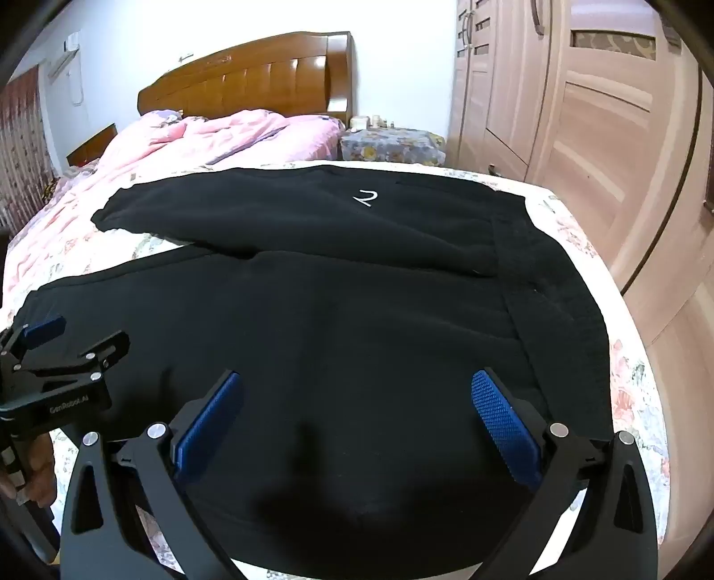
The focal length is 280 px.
- Depth to point (241, 116), please. Reply in plain English.
- The depth is 114.6 centimetres.
- How far into the scene is point (344, 435), counting from the camera? Reply in plain English.
- Close to 14.5 centimetres.
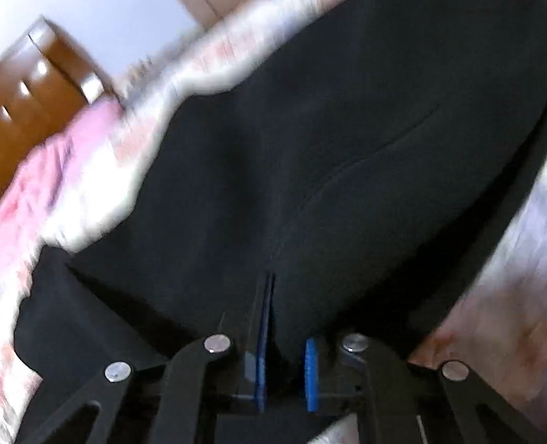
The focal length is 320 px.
- Depth to point (491, 333), please. Reply in plain English.
- The depth is 11.1 centimetres.
- How far into the scene is point (321, 119), counting from the camera? Reply in plain English.
- Close to 18.9 centimetres.
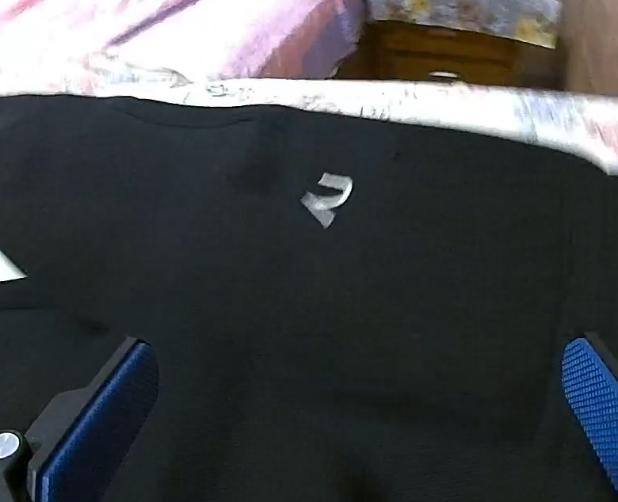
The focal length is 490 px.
- Depth to point (160, 133), please. Reply in plain English.
- The depth is 39.1 centimetres.
- How far into the scene is point (193, 359), counting from the camera? Reply in plain English.
- Close to 23.4 centimetres.
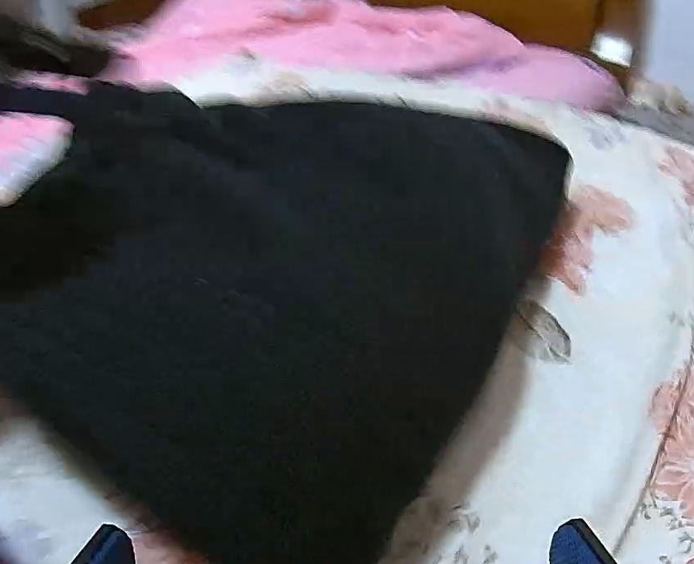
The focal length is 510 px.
- Depth to point (638, 25), please. Reply in plain English.
- The depth is 130.2 centimetres.
- How far into the scene is point (688, 44), counting from the camera? Reply in plain English.
- Close to 127.4 centimetres.
